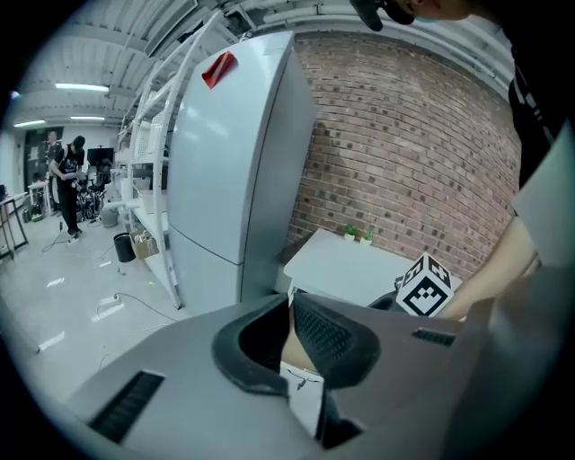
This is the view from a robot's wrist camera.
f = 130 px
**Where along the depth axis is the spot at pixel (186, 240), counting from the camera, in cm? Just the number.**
53.0

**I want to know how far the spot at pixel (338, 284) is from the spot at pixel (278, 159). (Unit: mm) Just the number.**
487

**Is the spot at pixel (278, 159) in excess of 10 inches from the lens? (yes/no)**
yes

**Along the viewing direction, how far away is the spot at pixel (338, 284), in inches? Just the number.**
14.9

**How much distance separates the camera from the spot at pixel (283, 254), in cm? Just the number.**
107.3

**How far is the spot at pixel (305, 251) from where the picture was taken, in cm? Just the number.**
54.2

